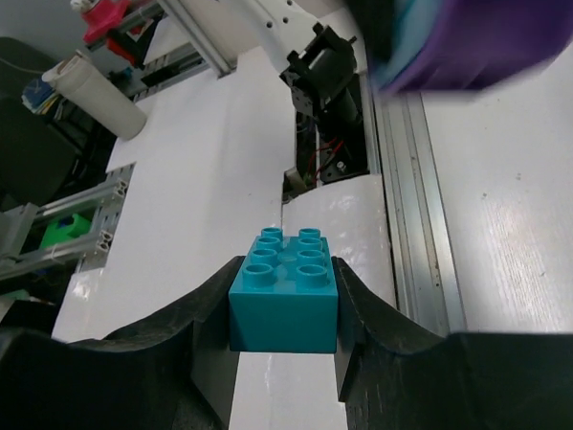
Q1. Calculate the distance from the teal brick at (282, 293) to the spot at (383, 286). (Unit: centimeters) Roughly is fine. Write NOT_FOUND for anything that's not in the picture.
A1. 33cm

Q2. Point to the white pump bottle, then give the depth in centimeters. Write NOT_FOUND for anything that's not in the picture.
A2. NOT_FOUND

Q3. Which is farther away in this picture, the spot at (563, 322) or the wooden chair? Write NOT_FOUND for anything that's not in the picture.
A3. NOT_FOUND

